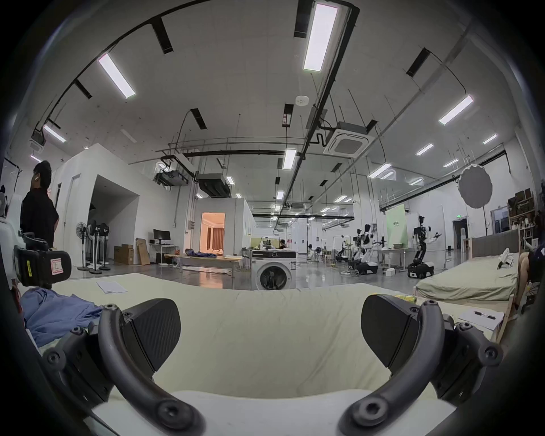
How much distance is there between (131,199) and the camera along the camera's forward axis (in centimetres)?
421.1

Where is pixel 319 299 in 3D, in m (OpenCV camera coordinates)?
(0.276, 0.479, 0.849)

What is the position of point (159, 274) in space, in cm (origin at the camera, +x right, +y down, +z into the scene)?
(-309.1, 152.3, 356.0)

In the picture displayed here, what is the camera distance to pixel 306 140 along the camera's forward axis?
399.7cm

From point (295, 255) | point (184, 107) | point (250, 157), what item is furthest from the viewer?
point (250, 157)

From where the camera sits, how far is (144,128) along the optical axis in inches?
182.69

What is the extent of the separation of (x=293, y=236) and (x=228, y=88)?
6.970 meters

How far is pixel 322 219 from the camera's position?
867.5 centimetres

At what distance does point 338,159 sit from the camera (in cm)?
770.5

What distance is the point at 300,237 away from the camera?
8163 millimetres

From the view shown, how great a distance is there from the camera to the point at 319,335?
0.460 m

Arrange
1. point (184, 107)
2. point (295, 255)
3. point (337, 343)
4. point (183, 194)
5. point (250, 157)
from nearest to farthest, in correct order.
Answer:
point (337, 343), point (295, 255), point (184, 107), point (183, 194), point (250, 157)

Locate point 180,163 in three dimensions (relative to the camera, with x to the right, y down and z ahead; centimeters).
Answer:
(-318.4, -189.4, 476.3)

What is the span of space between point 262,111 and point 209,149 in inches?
127.37

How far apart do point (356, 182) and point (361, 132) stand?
4416mm

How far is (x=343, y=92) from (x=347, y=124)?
176.5cm

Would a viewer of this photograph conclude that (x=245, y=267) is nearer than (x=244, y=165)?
Yes

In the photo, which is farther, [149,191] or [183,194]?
[183,194]

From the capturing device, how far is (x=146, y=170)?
261.15 inches

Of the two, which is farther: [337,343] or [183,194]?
[183,194]

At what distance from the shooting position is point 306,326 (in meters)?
0.537

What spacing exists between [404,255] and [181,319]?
219.44 inches

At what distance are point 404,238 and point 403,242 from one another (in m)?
0.124
